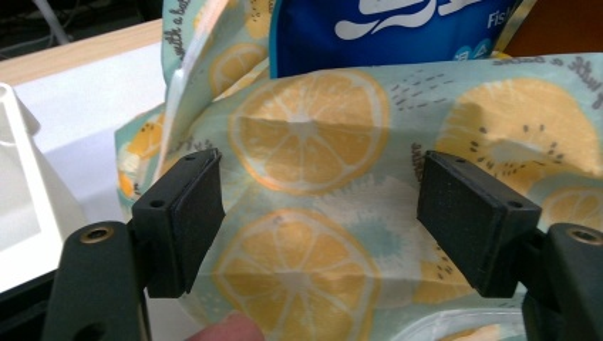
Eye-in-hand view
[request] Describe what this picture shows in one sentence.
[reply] Two black gripper jaws are held over a crinkled pale blue bag printed with orange slices, with a blue packet behind it and part of a white plastic container on the left.
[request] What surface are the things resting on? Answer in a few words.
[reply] A white tabletop
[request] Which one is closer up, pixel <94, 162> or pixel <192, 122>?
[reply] Pixel <192, 122>
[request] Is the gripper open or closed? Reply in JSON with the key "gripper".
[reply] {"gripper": "open"}
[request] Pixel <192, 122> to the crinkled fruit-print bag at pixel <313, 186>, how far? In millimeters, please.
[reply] About 44 mm
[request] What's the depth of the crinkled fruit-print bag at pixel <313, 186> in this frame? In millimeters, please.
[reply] About 100 mm
